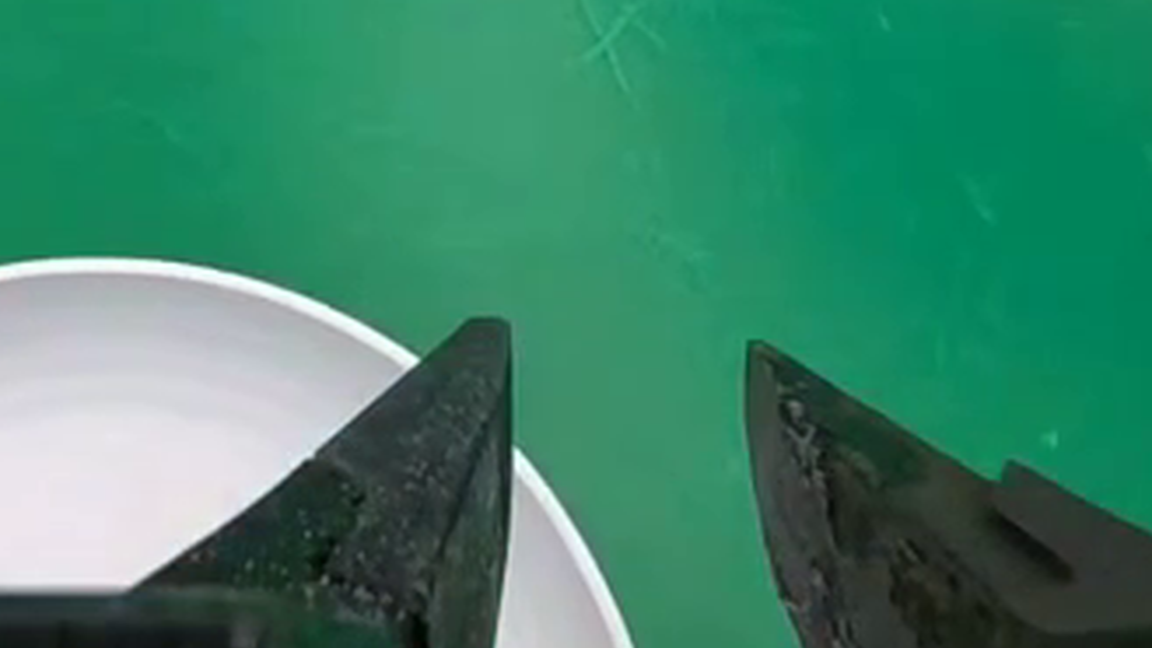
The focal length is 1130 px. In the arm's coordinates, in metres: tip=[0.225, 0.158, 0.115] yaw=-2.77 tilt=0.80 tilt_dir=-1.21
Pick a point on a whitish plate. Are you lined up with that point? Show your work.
Whitish plate: at (12, 425)
Where the gripper would land if it went straight down: (553, 513)
Gap right in the picture ≈ -0.104 m
Gap up in the picture ≈ 0.017 m
Picture right, in the arm's axes = (cos(yaw), sin(yaw)) = (cos(-2.77), sin(-2.77)) = (-0.932, -0.363)
Picture up, in the arm's axes = (-sin(yaw), cos(yaw)) = (0.363, -0.932)
Move = gap right × picture right + gap up × picture up = -0.104 × (-0.932, -0.363) + 0.017 × (0.363, -0.932) = (0.103, 0.022) m
Target = tip + move = (0.225, 0.158) + (0.103, 0.022) = (0.328, 0.180) m
Length of the move = √(0.103² + 0.022²) = 0.105 m
Lined up (within 0.02 m)? 0.105 ≥ 0.02, so no
